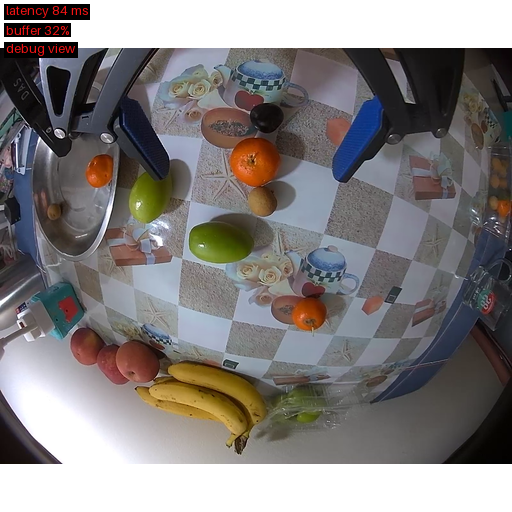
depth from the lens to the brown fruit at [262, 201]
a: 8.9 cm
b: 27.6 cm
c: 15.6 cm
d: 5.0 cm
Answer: c: 15.6 cm
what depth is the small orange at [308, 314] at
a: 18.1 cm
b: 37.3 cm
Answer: a: 18.1 cm
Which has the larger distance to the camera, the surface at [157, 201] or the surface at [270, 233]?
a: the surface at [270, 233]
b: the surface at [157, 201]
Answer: a: the surface at [270, 233]
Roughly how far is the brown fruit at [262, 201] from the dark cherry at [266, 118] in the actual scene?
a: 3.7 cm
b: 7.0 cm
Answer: b: 7.0 cm
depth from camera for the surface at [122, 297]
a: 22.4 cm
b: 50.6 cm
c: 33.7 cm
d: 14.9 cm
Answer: a: 22.4 cm
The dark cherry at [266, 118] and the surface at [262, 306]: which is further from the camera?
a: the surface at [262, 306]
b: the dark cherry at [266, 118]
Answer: a: the surface at [262, 306]
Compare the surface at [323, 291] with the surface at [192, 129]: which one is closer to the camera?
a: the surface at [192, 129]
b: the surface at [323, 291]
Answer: a: the surface at [192, 129]
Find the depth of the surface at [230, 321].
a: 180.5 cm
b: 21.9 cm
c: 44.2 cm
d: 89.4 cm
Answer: b: 21.9 cm
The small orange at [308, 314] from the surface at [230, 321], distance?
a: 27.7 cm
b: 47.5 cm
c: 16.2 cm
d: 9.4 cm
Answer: d: 9.4 cm
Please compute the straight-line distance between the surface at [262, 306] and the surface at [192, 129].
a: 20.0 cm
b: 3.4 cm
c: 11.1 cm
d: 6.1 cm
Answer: a: 20.0 cm
